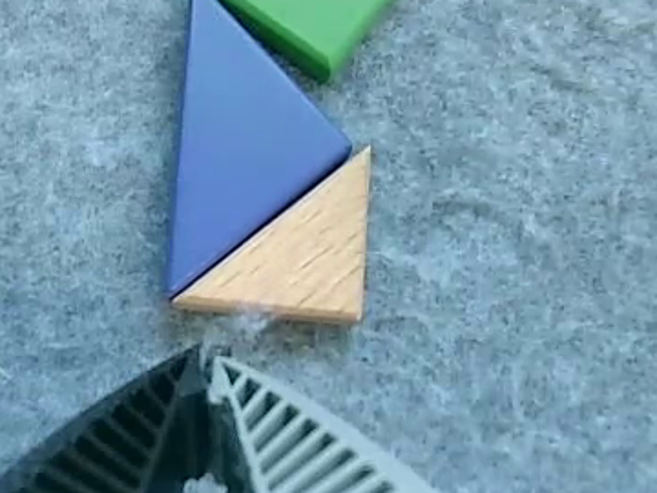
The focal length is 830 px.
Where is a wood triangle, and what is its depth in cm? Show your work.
Location: (292, 267)
Edge pixels: (270, 224), (347, 321)
Apparent span = √((347 - 270)² + (321 - 224)²) = 124 px
Physical span ≈ 2.3 cm
Depth = focal length · physical span / apparent span = 830 · 2.3 / 124 = 15.4 cm
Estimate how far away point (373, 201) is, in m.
0.162
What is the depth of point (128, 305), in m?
0.154
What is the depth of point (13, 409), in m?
0.147
